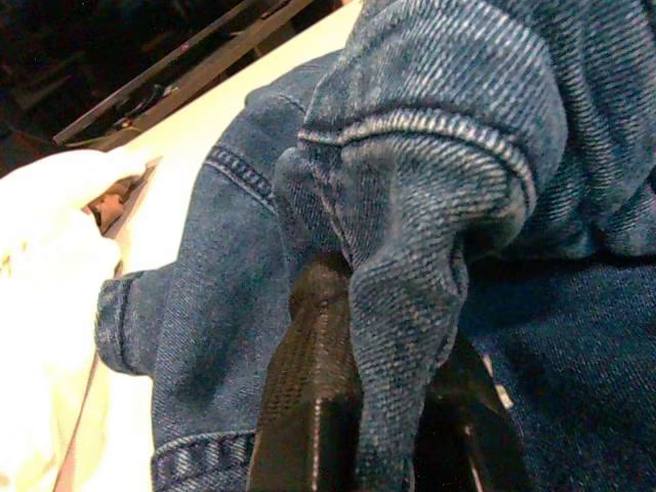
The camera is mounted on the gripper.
> Straight-line distance, point (376, 206) to point (609, 60)?
1) 0.23 m
2) 0.04 m
3) 0.13 m
4) 0.08 m
2)
> Camera distance of point (609, 60)?
1) 0.06 m
2) 0.04 m
3) 0.03 m
4) 0.02 m
1)
> Ranking point (268, 156) and point (44, 267) by distance from the camera, which comes out farther?
1) point (268, 156)
2) point (44, 267)
2)
> Point (39, 374) from point (439, 428), distance?
1) 0.41 m
2) 0.26 m
3) 0.16 m
2)
